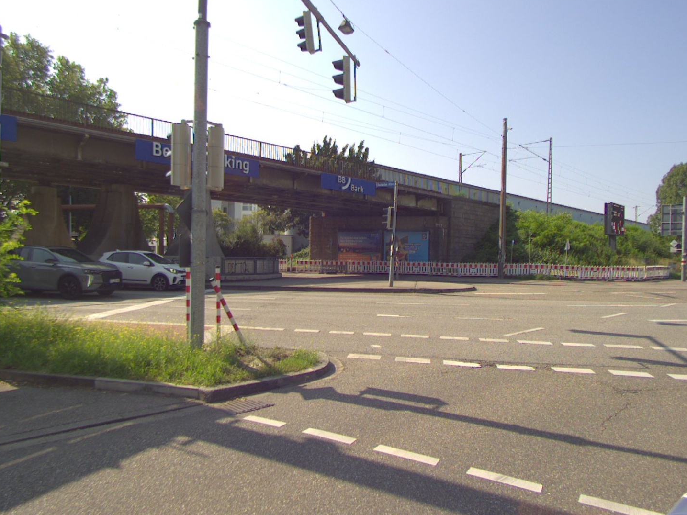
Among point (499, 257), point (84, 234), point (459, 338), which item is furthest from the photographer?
point (499, 257)

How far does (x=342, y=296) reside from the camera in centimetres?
1653

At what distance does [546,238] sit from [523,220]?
2901 mm

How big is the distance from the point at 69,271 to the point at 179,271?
4222 mm

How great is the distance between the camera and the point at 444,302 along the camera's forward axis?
589 inches

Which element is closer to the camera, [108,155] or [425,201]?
[108,155]

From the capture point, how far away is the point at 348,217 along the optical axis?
39.9 m

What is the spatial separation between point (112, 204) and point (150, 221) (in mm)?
35781

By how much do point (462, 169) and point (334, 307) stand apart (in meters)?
50.1

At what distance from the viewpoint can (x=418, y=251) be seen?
38892mm

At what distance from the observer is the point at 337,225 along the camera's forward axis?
4012cm

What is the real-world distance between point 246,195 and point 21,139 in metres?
17.7

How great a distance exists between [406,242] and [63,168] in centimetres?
2515

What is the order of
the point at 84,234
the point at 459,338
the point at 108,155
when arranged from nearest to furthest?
the point at 459,338
the point at 108,155
the point at 84,234

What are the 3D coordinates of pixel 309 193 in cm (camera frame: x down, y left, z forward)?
(-447, 245, 3449)

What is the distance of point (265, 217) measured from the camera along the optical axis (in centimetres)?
4799

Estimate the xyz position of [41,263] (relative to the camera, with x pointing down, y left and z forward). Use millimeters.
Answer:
(163, 9465, 14384)

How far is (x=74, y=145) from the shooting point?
20036 mm

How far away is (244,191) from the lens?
30.4 meters

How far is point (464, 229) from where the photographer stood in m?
40.4

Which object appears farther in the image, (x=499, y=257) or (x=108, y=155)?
(x=499, y=257)

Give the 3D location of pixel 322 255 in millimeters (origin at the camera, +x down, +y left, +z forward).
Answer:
(-180, 1823, 40333)

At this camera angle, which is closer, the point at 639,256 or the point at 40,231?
the point at 40,231
